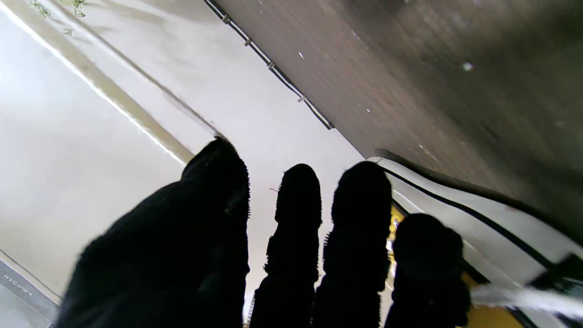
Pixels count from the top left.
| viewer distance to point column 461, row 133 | 91 millimeters. |
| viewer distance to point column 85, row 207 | 395 millimeters. |
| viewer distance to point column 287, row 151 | 409 millimeters. |
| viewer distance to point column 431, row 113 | 98 millimeters. |
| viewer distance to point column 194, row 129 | 405 millimeters. |
